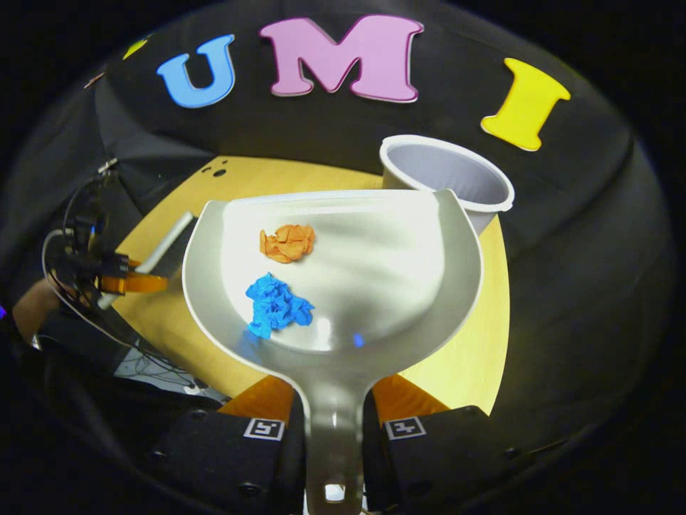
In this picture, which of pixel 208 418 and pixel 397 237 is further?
pixel 397 237

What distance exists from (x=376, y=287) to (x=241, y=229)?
0.398 feet

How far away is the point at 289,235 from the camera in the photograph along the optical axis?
17.3cm

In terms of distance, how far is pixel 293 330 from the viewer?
15.2cm

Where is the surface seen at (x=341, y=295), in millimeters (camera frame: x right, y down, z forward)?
(-1, 31, 164)

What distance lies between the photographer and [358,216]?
0.179 meters

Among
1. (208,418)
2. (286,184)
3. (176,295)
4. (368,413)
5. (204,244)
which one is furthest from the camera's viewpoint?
(286,184)

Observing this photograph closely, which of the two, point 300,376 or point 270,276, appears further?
point 270,276

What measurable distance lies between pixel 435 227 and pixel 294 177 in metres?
0.455

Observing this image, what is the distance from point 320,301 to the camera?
162mm

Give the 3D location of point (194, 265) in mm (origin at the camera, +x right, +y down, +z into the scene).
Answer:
(-102, 6, 134)

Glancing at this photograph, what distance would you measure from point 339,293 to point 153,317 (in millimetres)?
382

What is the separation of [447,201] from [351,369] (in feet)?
0.519

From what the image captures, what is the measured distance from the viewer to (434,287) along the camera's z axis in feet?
0.523

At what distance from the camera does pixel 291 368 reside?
115 mm

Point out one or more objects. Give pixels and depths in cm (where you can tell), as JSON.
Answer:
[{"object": "dustpan", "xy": [373, 286], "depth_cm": 16.6}, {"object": "blue paper wad", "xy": [276, 306], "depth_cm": 15.3}, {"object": "orange paper wad", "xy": [287, 243], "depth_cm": 17.3}, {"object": "garbage bin", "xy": [451, 179]}]

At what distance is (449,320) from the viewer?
0.410 ft

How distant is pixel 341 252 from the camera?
17.6 cm
